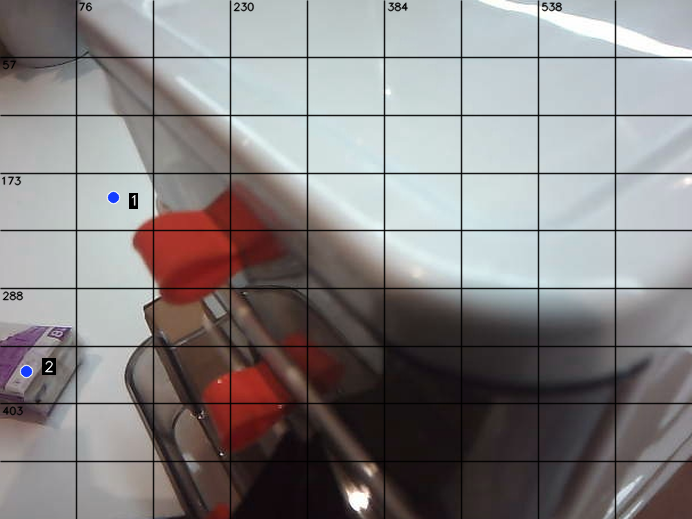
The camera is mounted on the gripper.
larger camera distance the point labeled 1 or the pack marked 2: point labeled 1
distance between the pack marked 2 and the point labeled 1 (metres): 0.236
